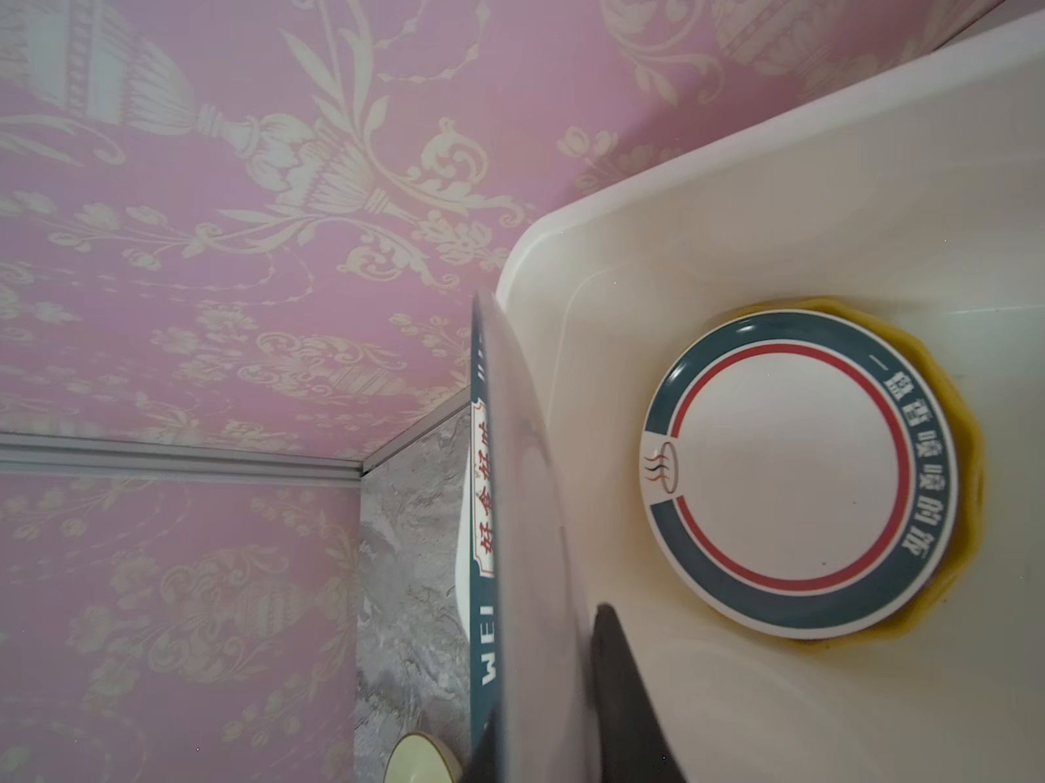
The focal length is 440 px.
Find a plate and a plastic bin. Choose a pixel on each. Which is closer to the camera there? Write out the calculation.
Plate: at (797, 458), depth ≈ 27.2 cm
Plastic bin: at (972, 197), depth ≈ 17.2 cm
Comparison: 17.2 < 27.2
Answer: plastic bin
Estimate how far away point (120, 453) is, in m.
0.621
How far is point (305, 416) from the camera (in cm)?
65.0
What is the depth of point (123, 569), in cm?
59.8
